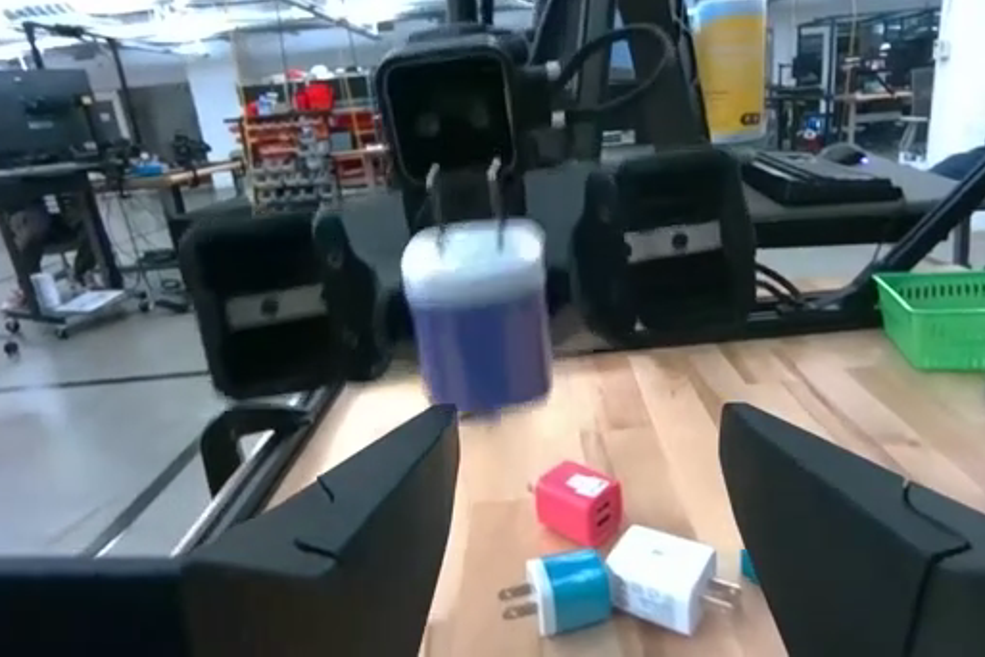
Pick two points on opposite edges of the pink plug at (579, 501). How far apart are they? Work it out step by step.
Physical size ≈ 4.4 cm
Endpoints: (563, 540), (594, 468)
Size in the image = sqrt((594 - 563)^2 + (540 - 468)^2) = 78 px
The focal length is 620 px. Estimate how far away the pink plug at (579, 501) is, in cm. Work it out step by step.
Depth = focal length * physical size / size in the image = 620 * 4.4 / 78 = 35.0 cm
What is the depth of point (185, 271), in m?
0.193
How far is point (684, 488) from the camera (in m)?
0.394
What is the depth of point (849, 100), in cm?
445.6
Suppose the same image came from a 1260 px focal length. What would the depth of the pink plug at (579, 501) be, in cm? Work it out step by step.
Depth = focal length * physical size / size in the image = 1260 * 4.4 / 78 = 71.1 cm
